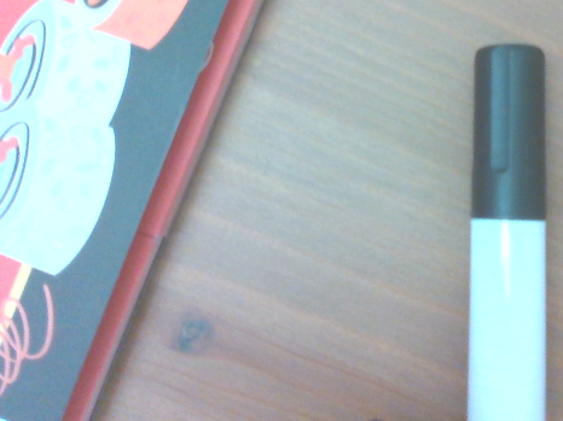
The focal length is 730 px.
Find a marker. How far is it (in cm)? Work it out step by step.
Position in the image: (506, 354)
Edges: (471, 234), (545, 234)
Apparent size = 545 - 471 = 74 px
Actual size ≈ 1.4 cm
Depth = focal length · actual size / apparent size = 730 · 1.4 / 74 = 13.8 cm
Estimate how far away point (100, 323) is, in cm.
13.9
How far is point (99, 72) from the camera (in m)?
0.139
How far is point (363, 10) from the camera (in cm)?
15.5
